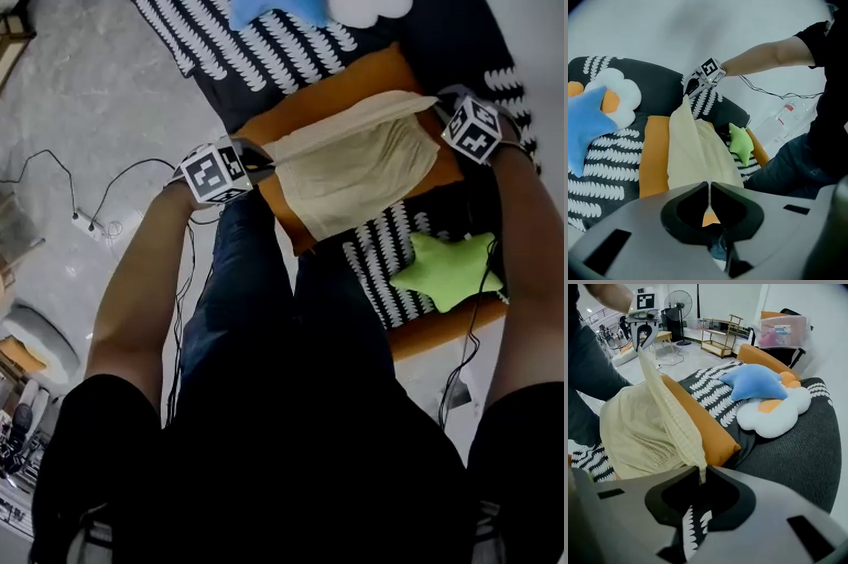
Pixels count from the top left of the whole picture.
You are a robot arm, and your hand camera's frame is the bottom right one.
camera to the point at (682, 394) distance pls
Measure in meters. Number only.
0.311

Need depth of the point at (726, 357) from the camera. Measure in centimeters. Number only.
147.5

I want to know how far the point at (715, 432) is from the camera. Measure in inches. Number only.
10.8

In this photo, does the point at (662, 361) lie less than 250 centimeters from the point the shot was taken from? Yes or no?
Yes

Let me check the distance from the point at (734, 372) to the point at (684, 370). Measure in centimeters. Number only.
112.1

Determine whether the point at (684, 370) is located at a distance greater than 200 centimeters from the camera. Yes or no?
No

